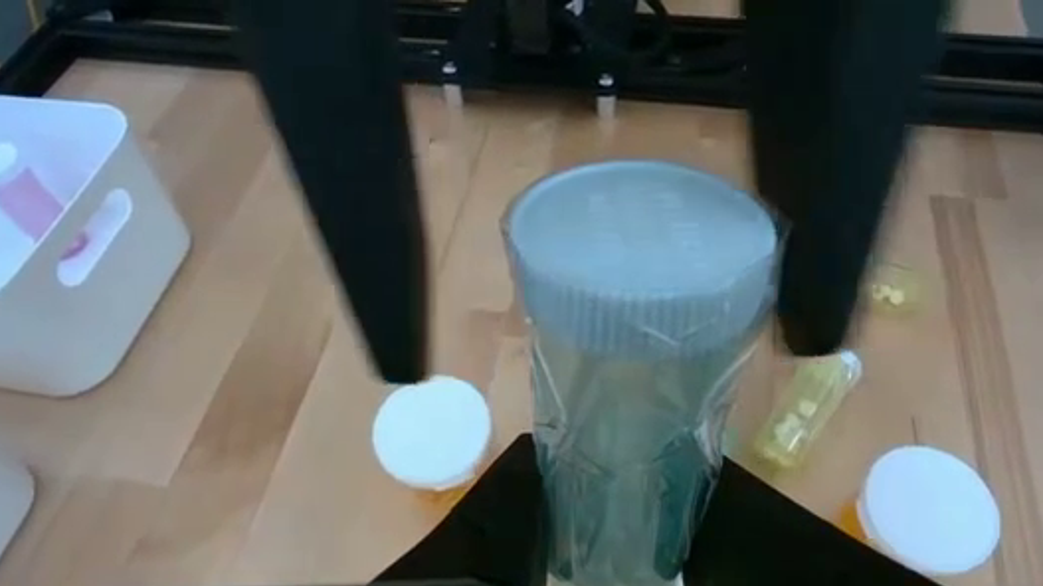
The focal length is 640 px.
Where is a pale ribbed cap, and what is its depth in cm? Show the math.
Position in the image: (646, 236)
Opposite edges: (511, 259), (774, 259)
Span in pixels = 774 - 511 = 263 px
Physical span ≈ 2.7 cm
Depth = focal length · physical span / span in pixels = 640 · 2.7 / 263 = 6.6 cm
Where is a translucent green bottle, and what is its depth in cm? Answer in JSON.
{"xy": [638, 396], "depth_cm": 6.9}
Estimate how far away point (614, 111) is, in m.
0.443
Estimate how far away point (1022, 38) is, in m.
0.432
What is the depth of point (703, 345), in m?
0.064
